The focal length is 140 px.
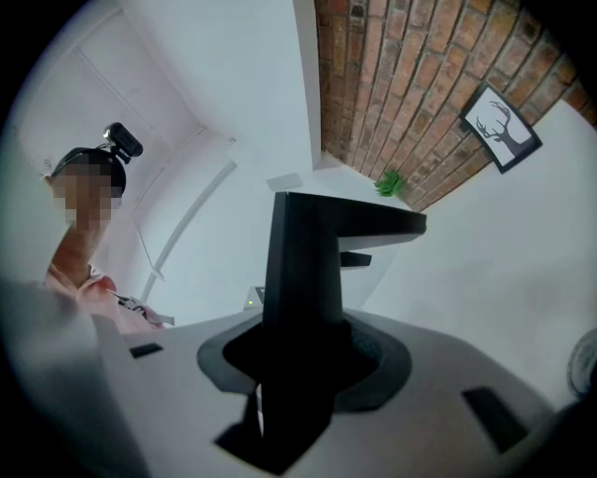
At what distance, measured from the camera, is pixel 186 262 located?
95.8 cm

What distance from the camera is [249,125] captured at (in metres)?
0.742

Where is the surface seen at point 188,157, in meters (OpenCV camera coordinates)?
(-1.240, -0.873, 1.141)

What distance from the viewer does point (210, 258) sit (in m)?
0.933

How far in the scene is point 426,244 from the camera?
0.445 meters

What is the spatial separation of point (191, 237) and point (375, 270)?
135.7cm

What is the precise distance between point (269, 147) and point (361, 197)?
2.278ft

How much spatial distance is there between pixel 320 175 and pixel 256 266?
698 mm

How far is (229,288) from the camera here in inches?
33.93

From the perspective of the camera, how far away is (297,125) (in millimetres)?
540

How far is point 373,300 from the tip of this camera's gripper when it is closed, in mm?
586

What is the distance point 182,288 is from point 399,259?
59.93 inches

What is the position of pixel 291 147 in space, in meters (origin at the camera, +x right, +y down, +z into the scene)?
(-0.070, -0.516, 0.712)

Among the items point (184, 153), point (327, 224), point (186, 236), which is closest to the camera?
point (327, 224)

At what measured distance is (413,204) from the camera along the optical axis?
0.643 meters

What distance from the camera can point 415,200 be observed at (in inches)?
23.96

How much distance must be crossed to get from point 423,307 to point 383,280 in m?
0.317

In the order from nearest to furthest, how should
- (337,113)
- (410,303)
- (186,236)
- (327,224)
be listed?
(327,224) → (410,303) → (337,113) → (186,236)

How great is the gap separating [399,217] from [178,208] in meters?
1.549

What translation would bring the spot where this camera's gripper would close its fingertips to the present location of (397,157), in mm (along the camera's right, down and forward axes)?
(420, -409, 394)

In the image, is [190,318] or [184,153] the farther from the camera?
[184,153]

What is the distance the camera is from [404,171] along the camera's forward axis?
20.95 inches

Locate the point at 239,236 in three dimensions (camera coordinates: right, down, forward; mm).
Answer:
(-453, -11, 934)

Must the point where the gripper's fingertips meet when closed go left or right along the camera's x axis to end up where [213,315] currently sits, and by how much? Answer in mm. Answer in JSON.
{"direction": "left", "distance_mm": 645}

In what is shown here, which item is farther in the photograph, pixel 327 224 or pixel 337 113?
pixel 337 113

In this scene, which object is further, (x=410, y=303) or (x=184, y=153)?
(x=184, y=153)

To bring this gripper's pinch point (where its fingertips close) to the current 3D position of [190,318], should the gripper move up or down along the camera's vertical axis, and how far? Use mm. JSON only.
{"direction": "down", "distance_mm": 589}
